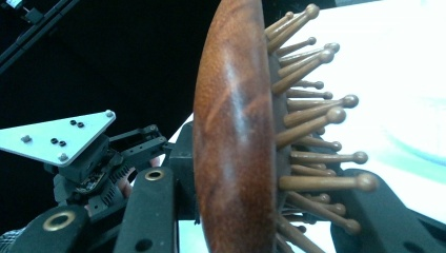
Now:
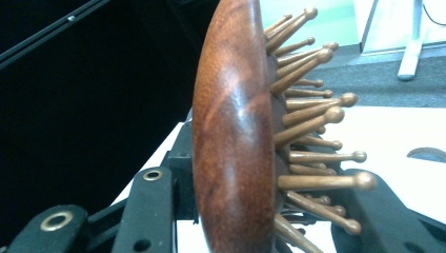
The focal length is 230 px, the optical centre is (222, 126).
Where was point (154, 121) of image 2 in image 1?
hidden
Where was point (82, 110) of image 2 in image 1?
[153, 42]
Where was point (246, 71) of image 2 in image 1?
moved
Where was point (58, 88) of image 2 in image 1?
[131, 18]
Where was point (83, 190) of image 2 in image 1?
[157, 121]
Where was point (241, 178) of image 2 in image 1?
moved
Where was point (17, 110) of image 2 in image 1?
[99, 40]
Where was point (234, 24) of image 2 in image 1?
moved
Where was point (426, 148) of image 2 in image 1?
out of view
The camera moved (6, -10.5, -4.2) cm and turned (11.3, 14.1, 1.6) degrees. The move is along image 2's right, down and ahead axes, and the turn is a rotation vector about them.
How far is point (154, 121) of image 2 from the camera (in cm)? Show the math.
Match in image 1: hidden, so can't triangulate
Depth ≈ 139.9 cm
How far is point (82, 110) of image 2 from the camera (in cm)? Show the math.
Match in image 1: (153, 42)
Lens distortion: small
Without the rotation = (153, 42) rotated by (-11.3, -14.1, -1.6) degrees = (89, 87)
Disparity in y = 87 − 110 = -23 px
Pixels from centre = 87 − 126 = -39 px
Depth = (focal length × move down − pixels from centre × move ahead) / disparity = (230 × (-10.5) − (-39) × (-4.2)) / (-23) = (-2415 − 163.8) / (-23) = -2578.8 / (-23) = 112.1 cm
